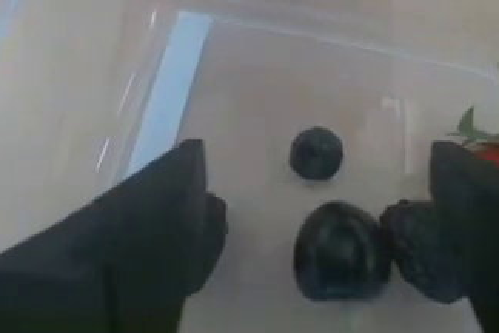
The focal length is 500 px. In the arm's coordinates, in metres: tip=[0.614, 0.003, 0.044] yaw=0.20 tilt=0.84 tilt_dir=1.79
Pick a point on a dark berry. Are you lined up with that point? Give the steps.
Dark berry: pixel (318, 145)
Spot straight below the gripper: (307, 221)
Gap right in the picture ≈ 0.004 m
Gap up in the picture ≈ 0.021 m
Picture right, in the arm's axes = (cos(yaw), sin(yaw)) = (cos(0.20), sin(0.20)) = (0.980, 0.199)
Picture up, in the arm's axes = (-sin(yaw), cos(yaw)) = (-0.199, 0.980)
Move = gap right × picture right + gap up × picture up = 0.004 × (0.980, 0.199) + 0.021 × (-0.199, 0.980) = (0.000, 0.021) m
Goal = tip + move = (0.614, 0.003) + (0.000, 0.021) = (0.614, 0.024) m
Distance to move = √(0.000² + 0.021²) = 0.021 m
Lined up (within 0.02 m)? 0.021 ≥ 0.02, so no
